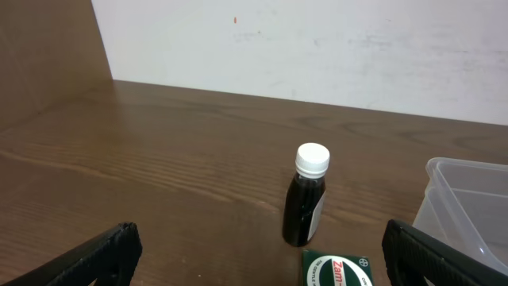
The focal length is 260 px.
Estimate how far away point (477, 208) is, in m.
0.274
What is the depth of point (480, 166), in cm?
25.5
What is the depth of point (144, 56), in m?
0.651
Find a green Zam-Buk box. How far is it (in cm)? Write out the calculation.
Position in the image: (329, 270)
Edge pixels: (302, 268), (370, 268)
Size in pixels = 370 - 302 = 68 px
Physical size ≈ 6.2 cm
Distance = focal length · physical size / size in pixels = 260 · 6.2 / 68 = 23.7 cm
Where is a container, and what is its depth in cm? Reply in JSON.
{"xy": [463, 213], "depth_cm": 19.5}
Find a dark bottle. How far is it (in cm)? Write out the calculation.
Position in the image: (305, 191)
Edge pixels: (288, 190), (323, 199)
Size in pixels = √((323 - 288)² + (199 - 190)²) = 36 px
Physical size ≈ 3.4 cm
Distance = focal length · physical size / size in pixels = 260 · 3.4 / 36 = 24.6 cm
